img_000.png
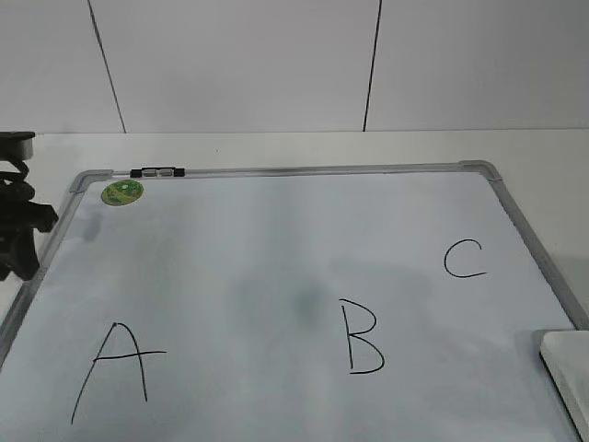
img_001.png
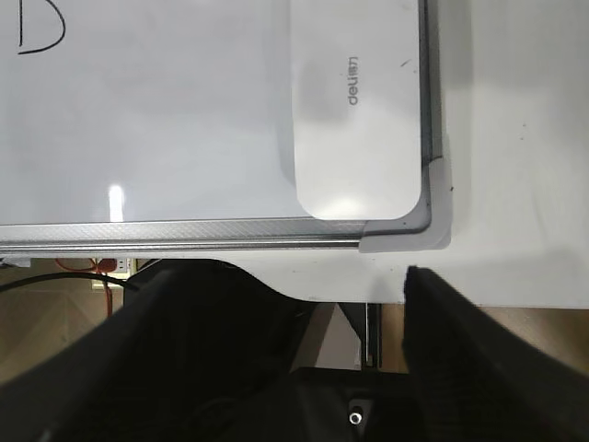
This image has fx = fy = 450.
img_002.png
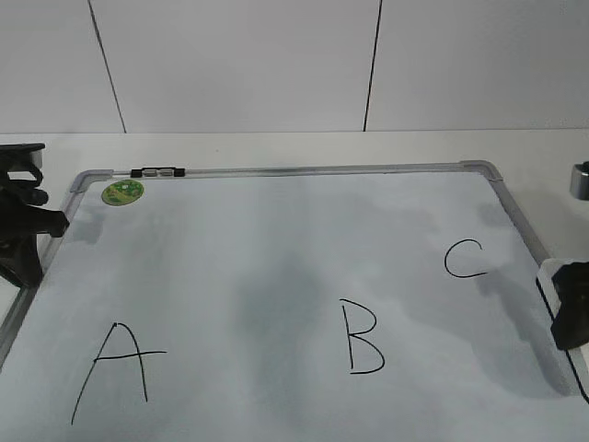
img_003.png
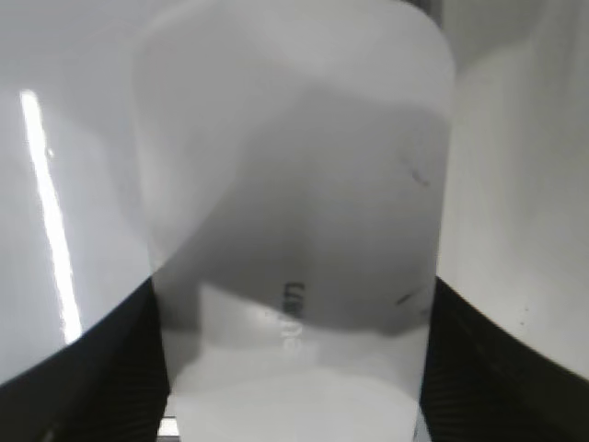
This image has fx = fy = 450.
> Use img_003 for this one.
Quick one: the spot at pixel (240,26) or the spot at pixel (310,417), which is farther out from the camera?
spot at pixel (310,417)
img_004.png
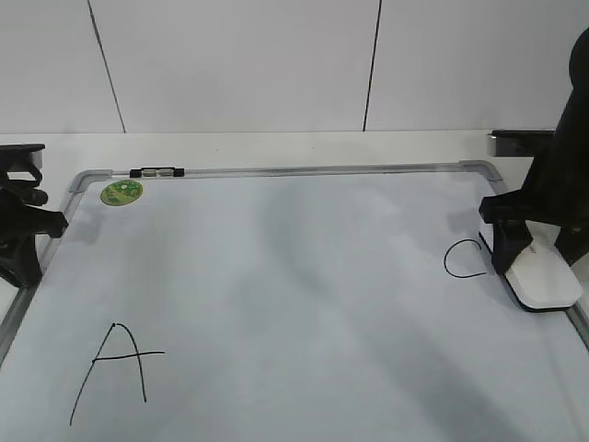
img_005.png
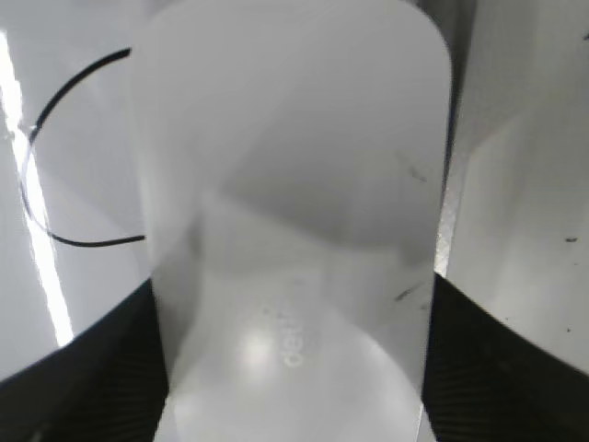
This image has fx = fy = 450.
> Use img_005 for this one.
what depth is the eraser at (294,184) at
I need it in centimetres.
8.5
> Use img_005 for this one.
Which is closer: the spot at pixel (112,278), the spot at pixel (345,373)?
spot at pixel (345,373)
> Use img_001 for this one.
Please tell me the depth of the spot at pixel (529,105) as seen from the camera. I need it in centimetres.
24.1
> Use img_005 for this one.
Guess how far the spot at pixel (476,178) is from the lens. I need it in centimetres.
13.5
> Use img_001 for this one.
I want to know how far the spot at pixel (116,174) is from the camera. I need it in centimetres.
27.9
